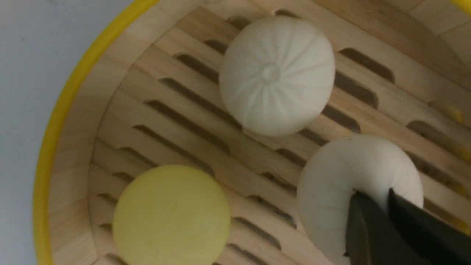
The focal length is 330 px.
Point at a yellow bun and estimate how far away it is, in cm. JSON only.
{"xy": [172, 216], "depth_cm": 14.7}
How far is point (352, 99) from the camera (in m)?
0.161
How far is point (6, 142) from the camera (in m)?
0.228
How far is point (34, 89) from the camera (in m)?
0.223
